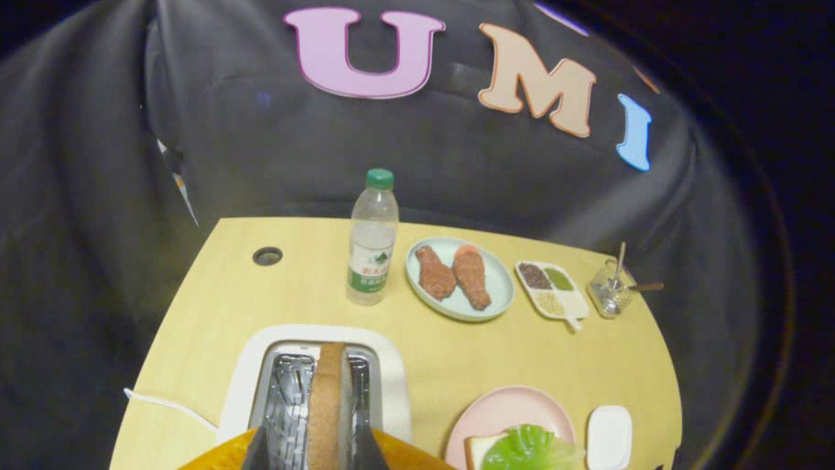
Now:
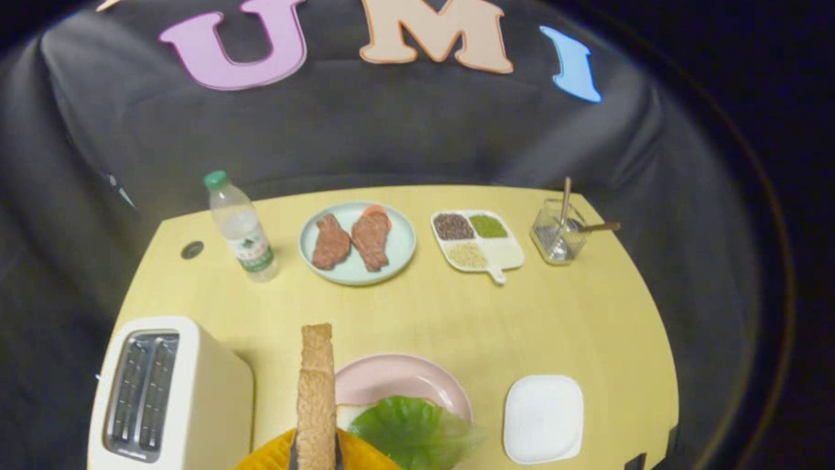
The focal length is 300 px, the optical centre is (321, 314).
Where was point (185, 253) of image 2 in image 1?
[257, 258]
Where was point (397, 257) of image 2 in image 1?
[498, 298]
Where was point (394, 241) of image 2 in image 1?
[491, 282]
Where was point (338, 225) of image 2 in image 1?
[437, 259]
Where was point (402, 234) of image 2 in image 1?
[498, 276]
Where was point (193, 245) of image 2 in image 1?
[267, 251]
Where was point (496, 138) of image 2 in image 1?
[559, 198]
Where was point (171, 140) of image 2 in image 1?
[258, 131]
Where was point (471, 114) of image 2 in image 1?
[546, 172]
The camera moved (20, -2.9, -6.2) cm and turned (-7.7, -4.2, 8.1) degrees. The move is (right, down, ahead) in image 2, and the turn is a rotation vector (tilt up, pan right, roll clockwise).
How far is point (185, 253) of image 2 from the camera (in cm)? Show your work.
In image 1: (257, 258)
Lens distortion: too large to triangulate
Estimated depth ~ 61.2 cm
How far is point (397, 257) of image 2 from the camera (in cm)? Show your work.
In image 1: (498, 298)
Lens distortion: too large to triangulate
Estimated depth ~ 49.5 cm
